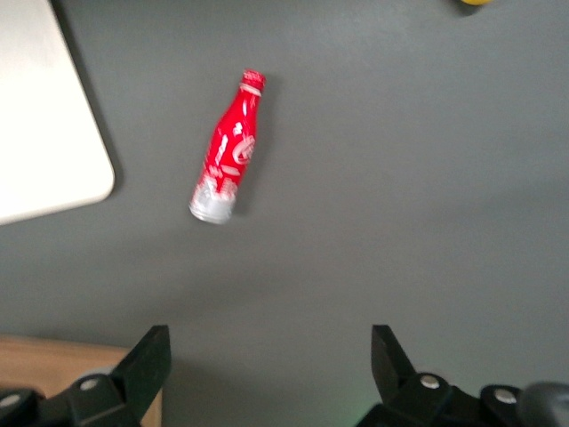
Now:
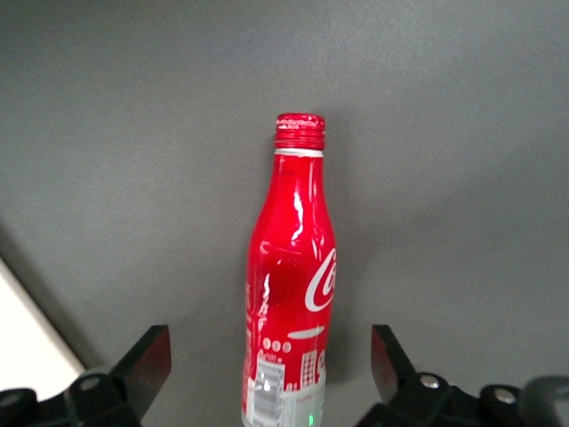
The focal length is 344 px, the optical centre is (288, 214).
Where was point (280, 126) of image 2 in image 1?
[244, 73]
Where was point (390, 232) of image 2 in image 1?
[285, 145]
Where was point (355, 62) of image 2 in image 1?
[291, 56]
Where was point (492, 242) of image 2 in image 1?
[332, 164]
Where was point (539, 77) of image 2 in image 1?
[373, 92]
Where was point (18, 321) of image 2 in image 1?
[85, 133]
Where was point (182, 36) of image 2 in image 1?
[211, 14]
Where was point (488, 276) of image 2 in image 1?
[326, 181]
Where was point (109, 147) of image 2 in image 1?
[158, 57]
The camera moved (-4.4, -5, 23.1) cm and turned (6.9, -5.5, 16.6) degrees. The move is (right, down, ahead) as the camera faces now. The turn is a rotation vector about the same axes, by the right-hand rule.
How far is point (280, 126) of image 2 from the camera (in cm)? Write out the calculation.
In image 1: (244, 73)
Lens distortion: small
Corrected for the turn = (244, 73) rotated by (-6.9, 5.5, -16.6) degrees = (247, 133)
Parallax in x = 247 − 280 = -33 px
Pixels from centre = 247 − 288 = -41 px
Depth = (focal length × move right − pixels from centre × move ahead) ÷ parallax = (344 × (-4.4) − (-41) × 23.1) ÷ (-33) = (-1513.6 − (-947.1)) ÷ (-33) = -566.5 ÷ (-33) = 17.2 cm
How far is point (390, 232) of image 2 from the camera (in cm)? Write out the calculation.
In image 1: (285, 145)
Lens distortion: small
Corrected for the turn = (285, 145) rotated by (-6.9, 5.5, -16.6) degrees = (304, 186)
Parallax in x = 304 − 390 = -86 px
Pixels from centre = 304 − 288 = 16 px
Depth = (focal length × move right − pixels from centre × move ahead) ÷ parallax = (344 × (-4.4) − 16 × 23.1) ÷ (-86) = (-1513.6 − 369.6) ÷ (-86) = -1883.2 ÷ (-86) = 21.9 cm
